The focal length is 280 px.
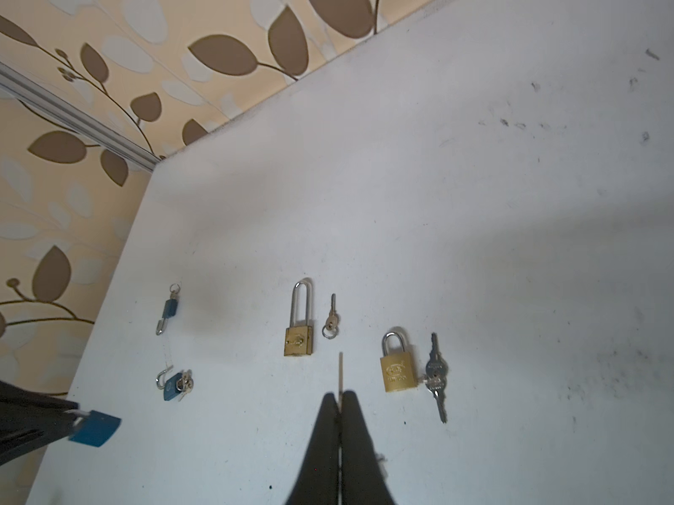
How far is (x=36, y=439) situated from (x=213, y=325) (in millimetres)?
183

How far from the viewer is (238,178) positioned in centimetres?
48.1

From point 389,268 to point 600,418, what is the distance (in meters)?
0.162

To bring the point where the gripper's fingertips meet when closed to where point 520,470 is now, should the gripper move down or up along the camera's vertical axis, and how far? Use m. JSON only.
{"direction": "down", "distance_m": 0.074}

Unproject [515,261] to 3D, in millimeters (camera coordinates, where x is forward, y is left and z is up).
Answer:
(209, -133, -6)

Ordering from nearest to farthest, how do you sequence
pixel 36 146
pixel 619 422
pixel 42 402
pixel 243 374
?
pixel 619 422
pixel 42 402
pixel 243 374
pixel 36 146

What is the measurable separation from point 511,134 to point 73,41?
0.723 m

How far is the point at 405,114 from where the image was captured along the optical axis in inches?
12.57

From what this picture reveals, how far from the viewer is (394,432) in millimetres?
217

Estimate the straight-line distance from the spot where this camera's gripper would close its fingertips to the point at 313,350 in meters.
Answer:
0.193

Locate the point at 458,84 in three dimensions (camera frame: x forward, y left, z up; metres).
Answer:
(0.292, -0.128, 0.166)

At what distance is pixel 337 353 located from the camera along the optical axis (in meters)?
0.266

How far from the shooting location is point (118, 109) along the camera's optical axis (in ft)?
2.105

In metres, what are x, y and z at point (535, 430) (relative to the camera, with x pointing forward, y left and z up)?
(0.173, -0.121, -0.101)

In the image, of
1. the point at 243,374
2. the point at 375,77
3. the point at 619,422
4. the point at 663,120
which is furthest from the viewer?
the point at 375,77

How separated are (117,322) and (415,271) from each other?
1.913 feet

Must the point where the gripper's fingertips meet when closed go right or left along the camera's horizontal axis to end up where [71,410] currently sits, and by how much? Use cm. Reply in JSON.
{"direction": "left", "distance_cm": 20.6}

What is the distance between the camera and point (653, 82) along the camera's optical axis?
0.644 ft

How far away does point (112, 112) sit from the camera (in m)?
0.651

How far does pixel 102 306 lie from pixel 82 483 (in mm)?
311

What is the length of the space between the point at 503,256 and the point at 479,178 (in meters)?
0.070

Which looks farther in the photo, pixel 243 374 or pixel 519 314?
pixel 243 374

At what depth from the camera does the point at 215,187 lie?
516mm

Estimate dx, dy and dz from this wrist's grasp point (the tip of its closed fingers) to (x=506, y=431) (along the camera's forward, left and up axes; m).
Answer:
(0.085, -0.107, -0.058)

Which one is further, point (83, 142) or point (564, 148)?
point (83, 142)

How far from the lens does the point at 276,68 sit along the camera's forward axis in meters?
0.504

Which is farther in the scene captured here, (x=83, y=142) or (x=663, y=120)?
(x=83, y=142)
